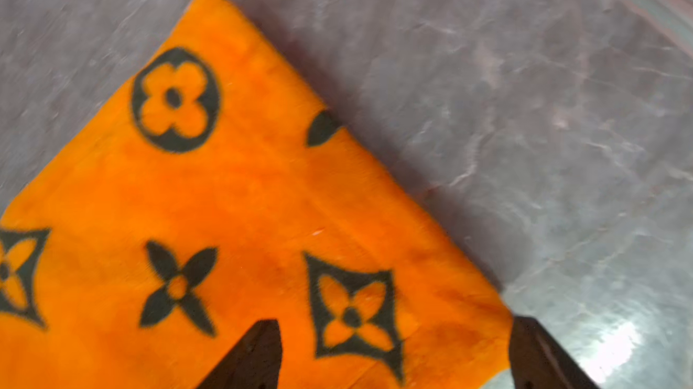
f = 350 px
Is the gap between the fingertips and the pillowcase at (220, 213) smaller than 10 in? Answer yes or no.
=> yes
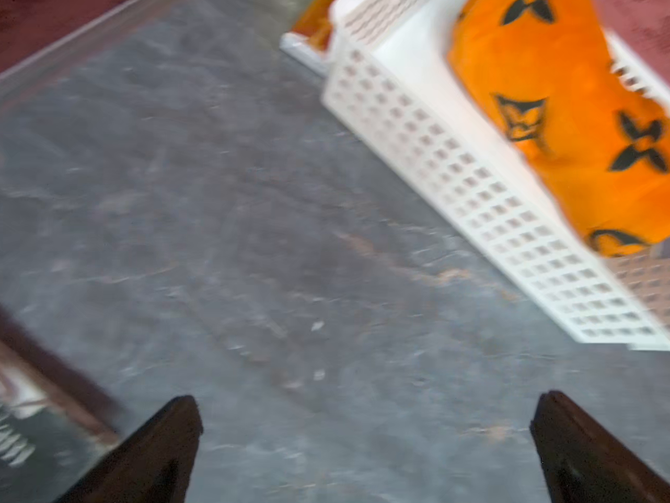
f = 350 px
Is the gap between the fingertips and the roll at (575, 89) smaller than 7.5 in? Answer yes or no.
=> no
